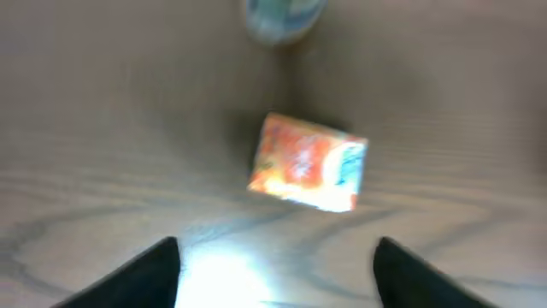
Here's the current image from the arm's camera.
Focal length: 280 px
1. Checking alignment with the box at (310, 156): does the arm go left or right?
Right.
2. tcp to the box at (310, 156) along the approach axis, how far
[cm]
Approx. 8.9 cm.
